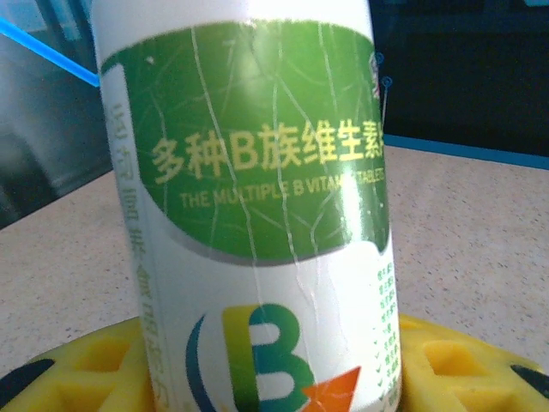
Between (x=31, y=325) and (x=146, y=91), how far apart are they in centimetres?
38.2

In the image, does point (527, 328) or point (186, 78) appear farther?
point (527, 328)

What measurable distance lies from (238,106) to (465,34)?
1.918 ft

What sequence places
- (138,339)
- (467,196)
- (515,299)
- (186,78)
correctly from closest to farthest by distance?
(186,78)
(138,339)
(515,299)
(467,196)

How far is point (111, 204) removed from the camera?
49.8 cm

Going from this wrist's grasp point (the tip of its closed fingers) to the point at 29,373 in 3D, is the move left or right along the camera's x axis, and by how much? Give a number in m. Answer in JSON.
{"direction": "left", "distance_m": 0.044}

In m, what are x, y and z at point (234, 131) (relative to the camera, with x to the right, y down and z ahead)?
(-0.005, -0.009, 0.042)

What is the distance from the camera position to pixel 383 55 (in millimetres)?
564

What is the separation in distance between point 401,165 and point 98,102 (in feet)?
1.65

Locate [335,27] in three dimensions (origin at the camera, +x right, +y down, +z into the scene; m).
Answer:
(0.008, -0.024, 0.044)

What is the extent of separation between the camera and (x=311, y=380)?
0.04 m

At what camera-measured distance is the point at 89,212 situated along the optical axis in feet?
1.59

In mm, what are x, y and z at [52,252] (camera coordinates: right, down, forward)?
(-279, 59, 415)

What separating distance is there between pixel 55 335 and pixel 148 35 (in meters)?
0.36

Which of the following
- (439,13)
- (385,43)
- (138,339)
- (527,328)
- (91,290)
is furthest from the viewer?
(385,43)

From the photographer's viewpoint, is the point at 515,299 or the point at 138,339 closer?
the point at 138,339

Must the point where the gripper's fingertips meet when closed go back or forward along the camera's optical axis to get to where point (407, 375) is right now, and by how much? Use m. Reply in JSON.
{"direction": "back", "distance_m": 0.035}

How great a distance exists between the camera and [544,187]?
434 millimetres

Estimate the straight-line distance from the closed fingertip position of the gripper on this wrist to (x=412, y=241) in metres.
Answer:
0.32

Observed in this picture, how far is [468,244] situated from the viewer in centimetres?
36.1

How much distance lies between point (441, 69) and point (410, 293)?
39.3cm

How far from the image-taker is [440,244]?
1.199 feet

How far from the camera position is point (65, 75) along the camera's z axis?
0.50 meters

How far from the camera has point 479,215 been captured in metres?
0.40

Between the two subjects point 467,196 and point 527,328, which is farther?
point 467,196

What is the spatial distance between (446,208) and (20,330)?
0.49 m

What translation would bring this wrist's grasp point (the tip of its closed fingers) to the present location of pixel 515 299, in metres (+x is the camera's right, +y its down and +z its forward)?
(0.216, 0.051, 0.204)
